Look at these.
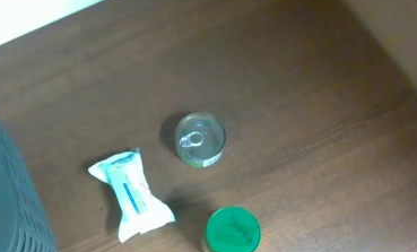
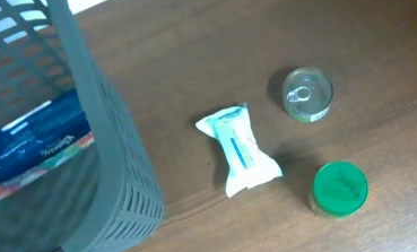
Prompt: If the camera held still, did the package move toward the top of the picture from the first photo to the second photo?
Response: yes

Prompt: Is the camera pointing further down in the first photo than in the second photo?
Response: no

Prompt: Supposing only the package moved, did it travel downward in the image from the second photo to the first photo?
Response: yes

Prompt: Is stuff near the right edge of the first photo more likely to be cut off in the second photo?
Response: yes

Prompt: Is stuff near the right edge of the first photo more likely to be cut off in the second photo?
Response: yes

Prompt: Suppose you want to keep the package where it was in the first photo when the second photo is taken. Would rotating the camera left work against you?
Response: yes

